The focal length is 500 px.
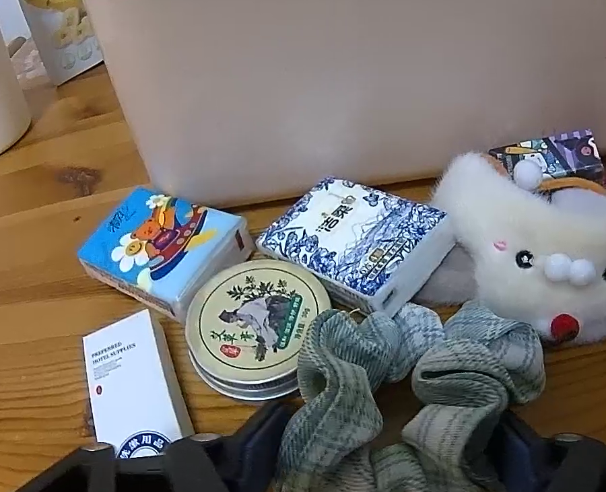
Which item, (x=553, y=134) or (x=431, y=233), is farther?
(x=553, y=134)

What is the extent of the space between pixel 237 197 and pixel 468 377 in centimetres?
13.6

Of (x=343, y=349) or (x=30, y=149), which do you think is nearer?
(x=343, y=349)

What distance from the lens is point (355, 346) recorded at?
13.5cm

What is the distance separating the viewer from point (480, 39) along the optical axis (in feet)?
0.56

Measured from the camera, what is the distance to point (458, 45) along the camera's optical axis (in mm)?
172

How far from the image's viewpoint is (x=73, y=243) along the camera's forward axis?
237 millimetres

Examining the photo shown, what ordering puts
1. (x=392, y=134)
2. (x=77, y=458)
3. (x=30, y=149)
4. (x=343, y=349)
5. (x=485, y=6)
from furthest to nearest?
(x=30, y=149)
(x=392, y=134)
(x=485, y=6)
(x=343, y=349)
(x=77, y=458)

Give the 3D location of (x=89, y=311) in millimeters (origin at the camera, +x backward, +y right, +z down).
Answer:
(-205, -94, 26)

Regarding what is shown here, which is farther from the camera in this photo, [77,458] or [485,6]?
[485,6]

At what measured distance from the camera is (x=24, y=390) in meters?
0.18

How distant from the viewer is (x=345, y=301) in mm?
172

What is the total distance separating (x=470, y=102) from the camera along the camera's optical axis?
7.68 inches

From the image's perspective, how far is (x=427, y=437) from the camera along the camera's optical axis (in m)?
0.11

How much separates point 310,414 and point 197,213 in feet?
0.36

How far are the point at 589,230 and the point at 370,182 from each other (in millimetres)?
105

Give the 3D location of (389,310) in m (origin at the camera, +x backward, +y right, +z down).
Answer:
(-0.164, 0.029, 0.021)

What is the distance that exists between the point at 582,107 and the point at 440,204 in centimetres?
9.6

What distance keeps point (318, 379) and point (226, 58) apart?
113 millimetres

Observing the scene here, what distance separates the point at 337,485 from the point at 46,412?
0.403 ft

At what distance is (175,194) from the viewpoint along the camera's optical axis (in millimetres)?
221

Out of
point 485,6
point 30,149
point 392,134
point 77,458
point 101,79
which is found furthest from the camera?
point 101,79

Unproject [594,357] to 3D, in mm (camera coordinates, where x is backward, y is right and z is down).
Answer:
(-162, 108, 41)
